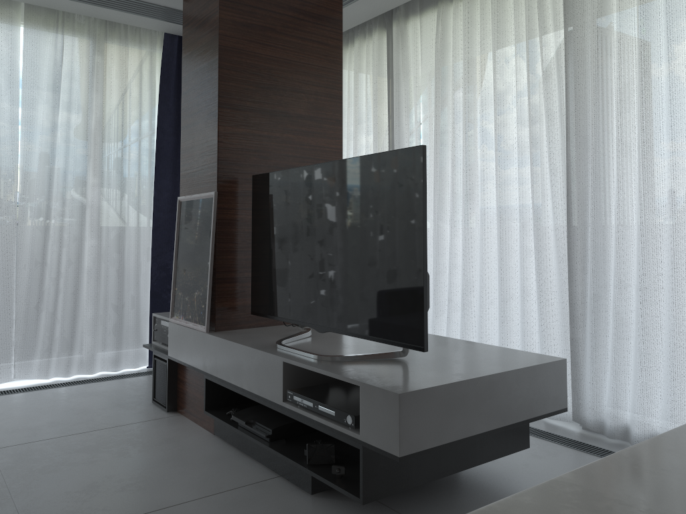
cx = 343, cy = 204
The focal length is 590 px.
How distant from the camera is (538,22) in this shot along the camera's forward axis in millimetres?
3219

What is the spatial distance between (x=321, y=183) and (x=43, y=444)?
1819mm

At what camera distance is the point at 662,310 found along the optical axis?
2676 millimetres

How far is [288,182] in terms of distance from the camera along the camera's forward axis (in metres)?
2.73

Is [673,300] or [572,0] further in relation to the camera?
[572,0]

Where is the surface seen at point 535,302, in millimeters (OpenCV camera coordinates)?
(1058, 538, 3249)

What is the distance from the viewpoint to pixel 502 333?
335 centimetres

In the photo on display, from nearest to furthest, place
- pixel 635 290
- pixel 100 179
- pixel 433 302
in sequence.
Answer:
1. pixel 635 290
2. pixel 433 302
3. pixel 100 179

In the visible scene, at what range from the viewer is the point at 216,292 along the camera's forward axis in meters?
2.96

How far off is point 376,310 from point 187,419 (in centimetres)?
156

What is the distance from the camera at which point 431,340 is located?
2.71 metres

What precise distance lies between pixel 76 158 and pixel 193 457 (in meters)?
2.48

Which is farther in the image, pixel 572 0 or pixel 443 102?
pixel 443 102

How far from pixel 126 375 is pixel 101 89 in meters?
2.07

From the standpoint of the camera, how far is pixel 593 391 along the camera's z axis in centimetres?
289

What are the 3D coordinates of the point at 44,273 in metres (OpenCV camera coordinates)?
(-2.01, 0.47, 3.99)

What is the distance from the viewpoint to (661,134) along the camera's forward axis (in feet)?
8.88

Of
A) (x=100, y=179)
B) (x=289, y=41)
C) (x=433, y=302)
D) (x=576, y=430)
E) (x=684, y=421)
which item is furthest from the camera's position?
(x=100, y=179)

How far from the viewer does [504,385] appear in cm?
207

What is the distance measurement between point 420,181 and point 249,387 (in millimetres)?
1199

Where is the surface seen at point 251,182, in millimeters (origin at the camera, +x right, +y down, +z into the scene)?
(-481, -115, 3111)

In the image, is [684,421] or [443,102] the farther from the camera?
[443,102]

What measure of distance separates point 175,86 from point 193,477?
3112 mm
